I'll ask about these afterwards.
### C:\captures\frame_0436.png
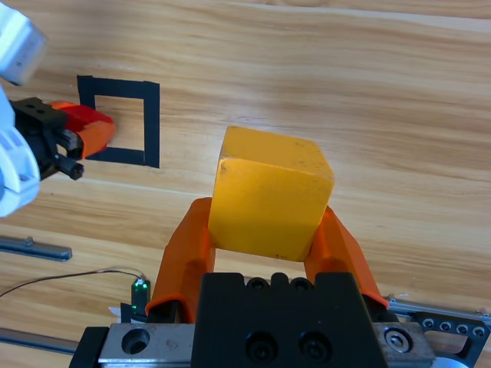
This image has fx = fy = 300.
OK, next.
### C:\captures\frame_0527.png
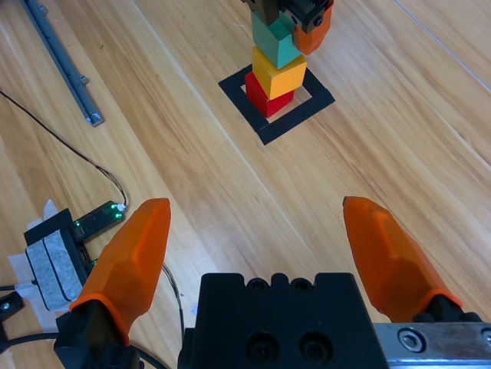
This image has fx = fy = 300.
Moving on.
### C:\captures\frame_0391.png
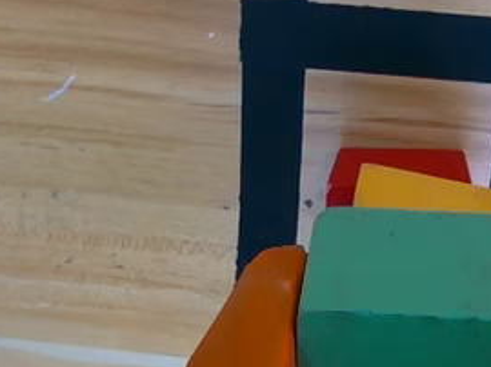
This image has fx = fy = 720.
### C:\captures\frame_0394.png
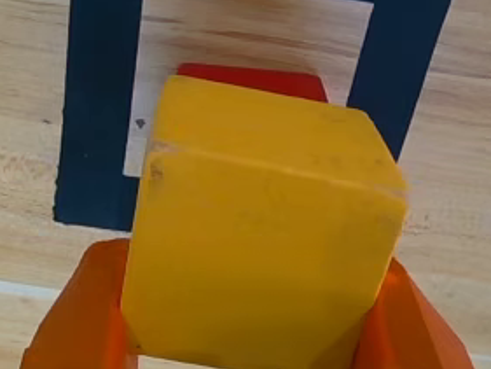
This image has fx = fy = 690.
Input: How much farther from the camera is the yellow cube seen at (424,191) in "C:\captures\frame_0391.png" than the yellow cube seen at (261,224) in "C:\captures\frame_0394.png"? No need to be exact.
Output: 53 millimeters
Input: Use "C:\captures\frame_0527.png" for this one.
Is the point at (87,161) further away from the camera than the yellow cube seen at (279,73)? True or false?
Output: true
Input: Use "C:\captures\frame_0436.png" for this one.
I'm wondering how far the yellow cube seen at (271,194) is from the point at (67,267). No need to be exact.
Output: 459 millimeters
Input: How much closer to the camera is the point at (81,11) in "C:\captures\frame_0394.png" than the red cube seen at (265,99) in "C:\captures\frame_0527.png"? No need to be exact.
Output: 133 millimeters
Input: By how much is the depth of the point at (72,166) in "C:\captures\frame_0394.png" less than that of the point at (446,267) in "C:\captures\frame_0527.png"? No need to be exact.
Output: 95 millimeters
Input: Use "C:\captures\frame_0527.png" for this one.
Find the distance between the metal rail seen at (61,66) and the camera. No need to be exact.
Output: 375 millimeters
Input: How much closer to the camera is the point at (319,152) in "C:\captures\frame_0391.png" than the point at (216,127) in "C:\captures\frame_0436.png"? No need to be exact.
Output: 120 millimeters
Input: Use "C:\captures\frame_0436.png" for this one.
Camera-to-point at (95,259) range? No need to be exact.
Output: 443 millimeters
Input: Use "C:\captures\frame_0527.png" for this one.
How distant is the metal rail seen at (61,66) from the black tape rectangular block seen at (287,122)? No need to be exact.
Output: 293 millimeters
